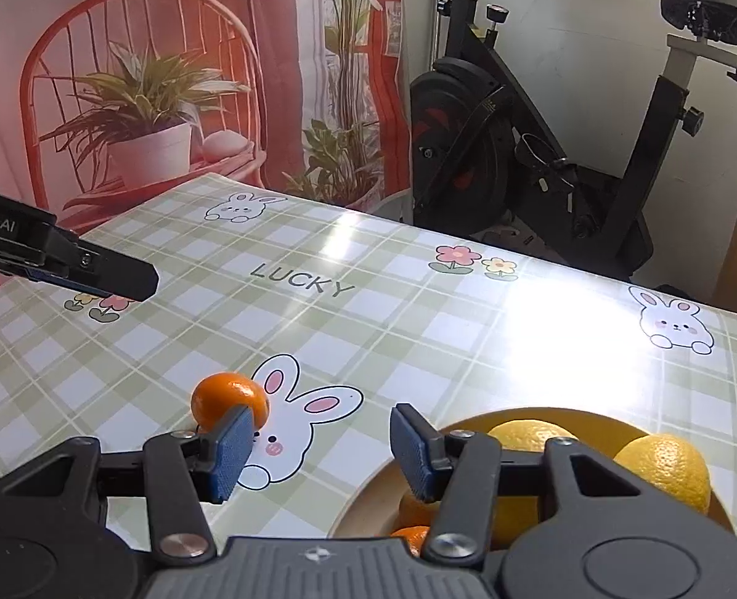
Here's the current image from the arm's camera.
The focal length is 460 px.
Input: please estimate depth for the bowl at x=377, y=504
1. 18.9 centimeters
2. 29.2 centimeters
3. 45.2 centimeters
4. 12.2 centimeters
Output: 1
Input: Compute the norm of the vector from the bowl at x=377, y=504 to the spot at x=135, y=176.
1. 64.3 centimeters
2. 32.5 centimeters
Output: 1
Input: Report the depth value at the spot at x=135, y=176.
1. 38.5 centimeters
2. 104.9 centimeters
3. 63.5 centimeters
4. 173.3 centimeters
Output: 3
